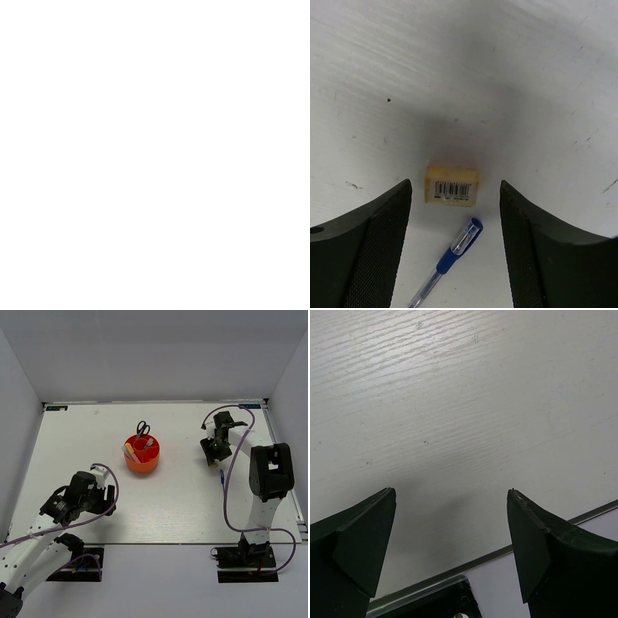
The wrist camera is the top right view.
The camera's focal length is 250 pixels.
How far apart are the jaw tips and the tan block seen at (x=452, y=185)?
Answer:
3 mm
